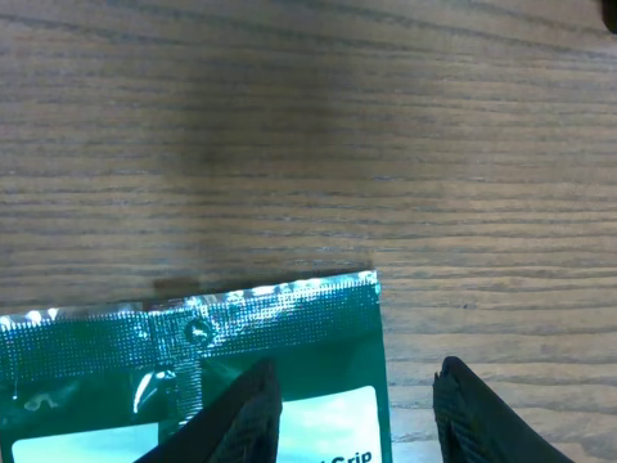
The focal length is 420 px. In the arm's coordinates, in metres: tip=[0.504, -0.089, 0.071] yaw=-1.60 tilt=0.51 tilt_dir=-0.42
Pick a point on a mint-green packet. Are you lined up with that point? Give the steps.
Mint-green packet: pixel (106, 372)
Going straight down, the gripper lands at: (317, 321)
Offset right in the image ≈ -0.076 m
Offset up in the image ≈ -0.016 m
Image right, in the arm's axes = (cos(yaw), sin(yaw)) = (cos(-1.60), sin(-1.60)) = (-0.029, -1.000)
Image up, in the arm's axes = (-sin(yaw), cos(yaw)) = (1.000, -0.029)
Move = offset right × image right + offset up × image up = -0.076 × (-0.029, -1.000) + (-0.016) × (1.000, -0.029) = (-0.014, 0.076) m
New position = tip + move = (0.504, -0.089) + (-0.014, 0.076) = (0.490, -0.013) m
Distance to move = √((-0.014)² + 0.076²) = 0.077 m
Lined up (within 0.02 m)? 0.077 ≥ 0.02, so no
